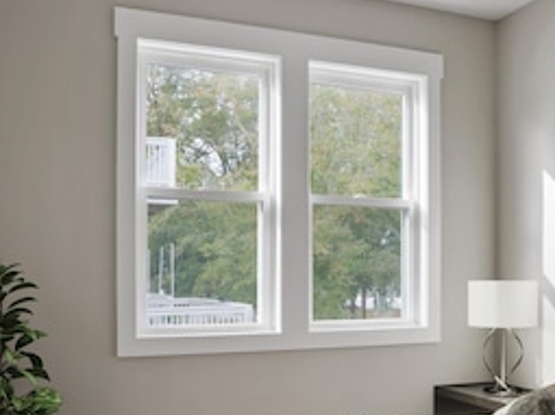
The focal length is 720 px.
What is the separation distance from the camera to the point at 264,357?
13.1ft

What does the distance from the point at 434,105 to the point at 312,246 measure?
1.21 m

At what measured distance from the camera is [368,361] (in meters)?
4.23

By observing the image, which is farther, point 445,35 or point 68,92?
point 445,35

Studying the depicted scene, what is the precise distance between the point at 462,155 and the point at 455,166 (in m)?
0.09

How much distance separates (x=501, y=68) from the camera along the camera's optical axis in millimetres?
4695

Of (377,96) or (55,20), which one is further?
(377,96)

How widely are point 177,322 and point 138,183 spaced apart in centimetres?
78

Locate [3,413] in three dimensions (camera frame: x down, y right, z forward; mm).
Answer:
(893, -1174, 3065)

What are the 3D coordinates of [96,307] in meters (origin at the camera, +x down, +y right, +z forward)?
(0.53, -0.93, 3.73)

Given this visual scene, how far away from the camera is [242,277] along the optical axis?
4095 mm

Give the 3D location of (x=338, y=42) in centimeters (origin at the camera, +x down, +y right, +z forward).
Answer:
(-95, 36, 432)

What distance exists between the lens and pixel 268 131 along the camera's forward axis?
4221 mm

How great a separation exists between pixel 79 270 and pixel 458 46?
2.72 m

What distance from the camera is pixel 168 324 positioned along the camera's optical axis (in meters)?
3.91

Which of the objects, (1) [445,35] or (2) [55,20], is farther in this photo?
(1) [445,35]

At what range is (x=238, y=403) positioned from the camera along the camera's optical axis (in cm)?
392

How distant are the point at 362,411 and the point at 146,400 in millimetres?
1290

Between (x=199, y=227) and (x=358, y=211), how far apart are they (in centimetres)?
99

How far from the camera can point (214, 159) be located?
4111mm

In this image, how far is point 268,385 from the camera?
399cm
